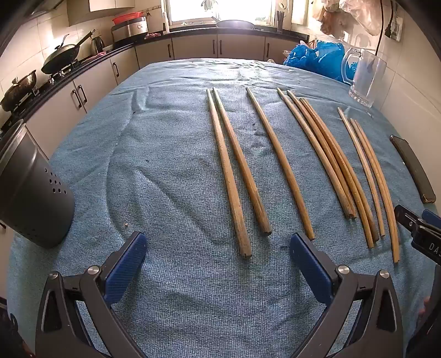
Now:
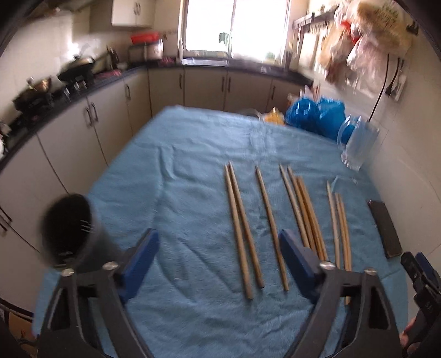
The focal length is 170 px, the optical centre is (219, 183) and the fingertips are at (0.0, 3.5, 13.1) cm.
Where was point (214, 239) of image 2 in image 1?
[186, 163]
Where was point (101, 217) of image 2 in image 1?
[61, 166]
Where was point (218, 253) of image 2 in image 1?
[191, 182]
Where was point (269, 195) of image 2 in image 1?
[266, 113]
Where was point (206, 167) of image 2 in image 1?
[184, 95]
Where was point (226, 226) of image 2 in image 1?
[205, 146]
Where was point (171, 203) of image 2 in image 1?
[135, 132]
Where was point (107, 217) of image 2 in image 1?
[66, 164]
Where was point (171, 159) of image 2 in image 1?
[144, 96]
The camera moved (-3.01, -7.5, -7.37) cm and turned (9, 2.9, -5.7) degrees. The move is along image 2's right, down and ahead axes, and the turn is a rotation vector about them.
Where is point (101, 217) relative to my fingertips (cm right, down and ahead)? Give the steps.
In image 1: (61, 166)
Lens distortion: too large to triangulate
Depth ≈ 22.0 cm
Right of the camera ≈ -18.8 cm
Down from the camera ≈ 5.4 cm
Offset = (right, down, depth) - fingertips = (-18.8, 5.4, 22.0) - (0.0, 3.5, 13.1) = (-18.8, 1.9, 8.9) cm
Between the fingers? no
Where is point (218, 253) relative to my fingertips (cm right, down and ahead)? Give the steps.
In image 1: (191, 182)
Lens distortion: too large to triangulate
Depth ≈ 21.2 cm
Right of the camera ≈ -0.1 cm
Down from the camera ≈ 9.3 cm
Offset = (right, down, depth) - fingertips = (-0.1, 9.3, 21.2) - (0.0, 3.5, 13.1) = (-0.1, 5.8, 8.1) cm
Between the fingers? no
